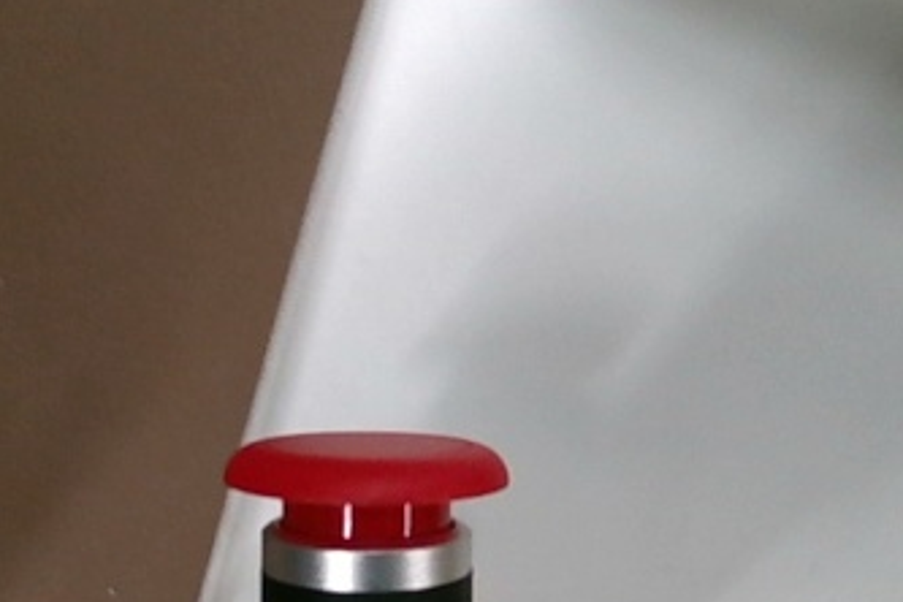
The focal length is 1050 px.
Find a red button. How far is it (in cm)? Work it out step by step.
Pixel: (359, 489)
Endpoints: (248, 490), (492, 490)
Apparent size = 492 − 248 = 244 px
True size ≈ 3.4 cm
Depth = focal length × true size ÷ apparent size = 1050 × 3.4 ÷ 244 = 14.6 cm
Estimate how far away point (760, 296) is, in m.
0.29
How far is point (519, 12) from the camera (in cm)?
28.9
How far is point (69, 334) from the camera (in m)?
0.34
